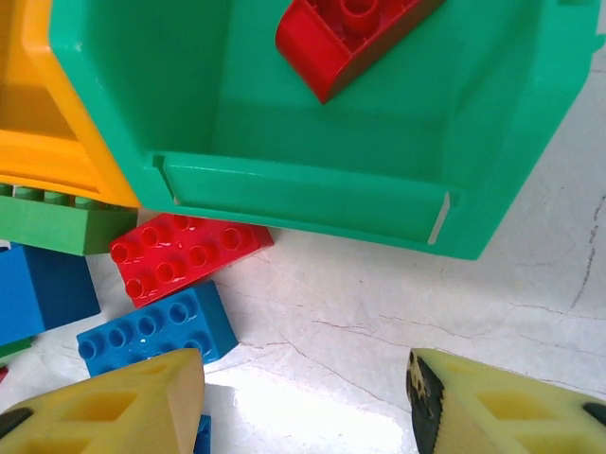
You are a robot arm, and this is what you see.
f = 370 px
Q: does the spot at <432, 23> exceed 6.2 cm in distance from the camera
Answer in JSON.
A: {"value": true}
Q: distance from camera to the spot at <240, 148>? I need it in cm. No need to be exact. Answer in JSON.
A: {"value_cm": 16}
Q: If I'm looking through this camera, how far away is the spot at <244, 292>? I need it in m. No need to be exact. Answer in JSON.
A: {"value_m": 0.17}
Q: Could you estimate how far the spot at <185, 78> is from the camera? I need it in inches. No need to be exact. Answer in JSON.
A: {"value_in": 5}
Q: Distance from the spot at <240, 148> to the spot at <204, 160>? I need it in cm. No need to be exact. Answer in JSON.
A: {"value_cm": 4}
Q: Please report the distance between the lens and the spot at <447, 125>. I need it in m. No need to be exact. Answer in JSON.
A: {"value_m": 0.14}
